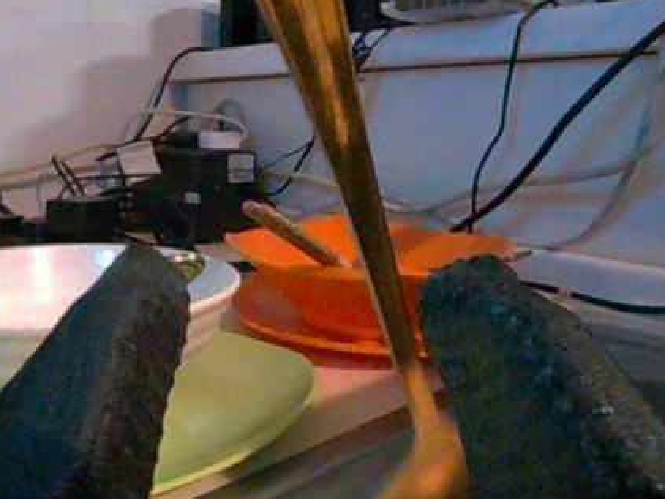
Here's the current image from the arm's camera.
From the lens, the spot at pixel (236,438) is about 25 centimetres away.
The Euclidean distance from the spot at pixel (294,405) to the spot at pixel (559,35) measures 36 centimetres.
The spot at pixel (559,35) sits 49 centimetres from the camera.
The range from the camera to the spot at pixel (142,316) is 8 centimetres.
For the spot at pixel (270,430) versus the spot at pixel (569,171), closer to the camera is the spot at pixel (270,430).
